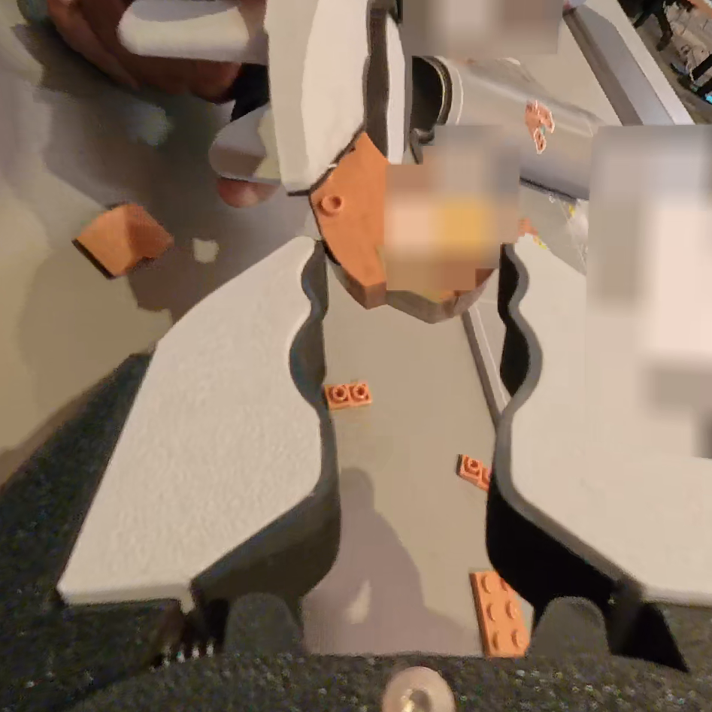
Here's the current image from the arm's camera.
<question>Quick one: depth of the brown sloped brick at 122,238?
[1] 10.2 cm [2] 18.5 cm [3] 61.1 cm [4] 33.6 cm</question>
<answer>[2] 18.5 cm</answer>
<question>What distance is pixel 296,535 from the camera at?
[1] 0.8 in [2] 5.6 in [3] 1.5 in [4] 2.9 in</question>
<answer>[4] 2.9 in</answer>
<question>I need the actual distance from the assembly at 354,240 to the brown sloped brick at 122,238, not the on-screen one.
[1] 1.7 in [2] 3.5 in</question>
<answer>[2] 3.5 in</answer>
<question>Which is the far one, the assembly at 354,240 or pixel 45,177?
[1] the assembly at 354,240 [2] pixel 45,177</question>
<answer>[2] pixel 45,177</answer>
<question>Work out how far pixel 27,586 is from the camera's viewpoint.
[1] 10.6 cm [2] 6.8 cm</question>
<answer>[2] 6.8 cm</answer>
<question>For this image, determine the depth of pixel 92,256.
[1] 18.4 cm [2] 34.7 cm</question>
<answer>[1] 18.4 cm</answer>
